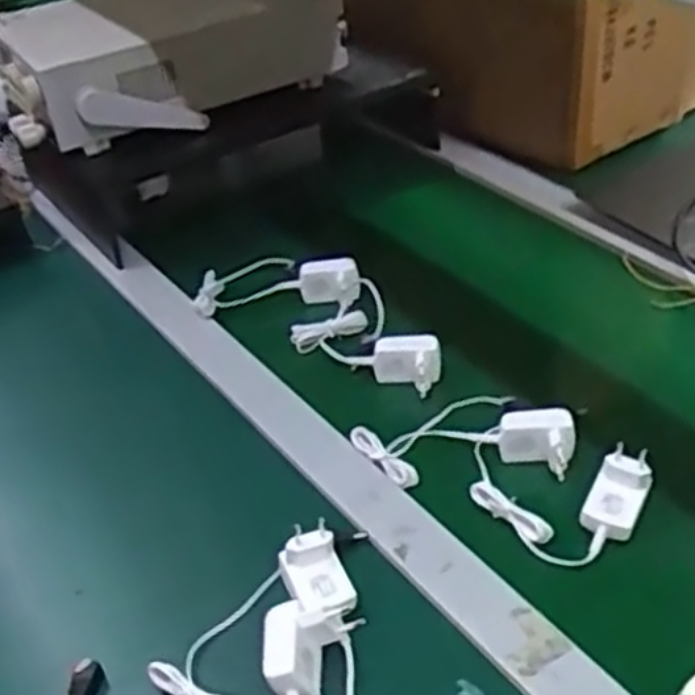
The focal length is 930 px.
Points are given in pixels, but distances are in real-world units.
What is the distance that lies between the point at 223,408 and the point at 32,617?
33.8 cm

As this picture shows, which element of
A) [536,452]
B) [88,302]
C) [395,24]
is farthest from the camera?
[395,24]

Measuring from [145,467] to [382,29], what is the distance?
2.060 ft

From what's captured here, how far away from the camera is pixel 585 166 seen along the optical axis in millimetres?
1141

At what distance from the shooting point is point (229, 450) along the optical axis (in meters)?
1.065

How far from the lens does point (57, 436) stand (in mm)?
1035

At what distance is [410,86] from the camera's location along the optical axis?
1.105 meters

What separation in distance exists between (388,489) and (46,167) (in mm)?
538

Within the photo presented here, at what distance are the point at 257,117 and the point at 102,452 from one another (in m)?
0.418

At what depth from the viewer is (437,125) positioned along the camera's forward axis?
118.7cm

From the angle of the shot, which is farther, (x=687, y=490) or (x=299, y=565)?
(x=687, y=490)

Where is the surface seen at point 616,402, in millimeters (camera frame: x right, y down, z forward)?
(305, 63, 1040)

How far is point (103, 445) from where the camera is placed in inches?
41.32

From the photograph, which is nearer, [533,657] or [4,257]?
[533,657]

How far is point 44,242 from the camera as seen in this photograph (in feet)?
3.578

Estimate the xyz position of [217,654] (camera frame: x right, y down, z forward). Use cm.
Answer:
(-8.7, 20.7, 61.6)

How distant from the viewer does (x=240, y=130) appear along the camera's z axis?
108.8cm

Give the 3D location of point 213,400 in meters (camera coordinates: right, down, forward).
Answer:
(-0.147, 0.061, 1.041)

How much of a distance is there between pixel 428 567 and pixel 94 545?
0.544m

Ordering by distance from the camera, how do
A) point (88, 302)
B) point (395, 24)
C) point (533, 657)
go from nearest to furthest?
point (533, 657) → point (88, 302) → point (395, 24)

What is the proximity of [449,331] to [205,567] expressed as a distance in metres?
0.400

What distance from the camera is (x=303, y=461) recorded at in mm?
748
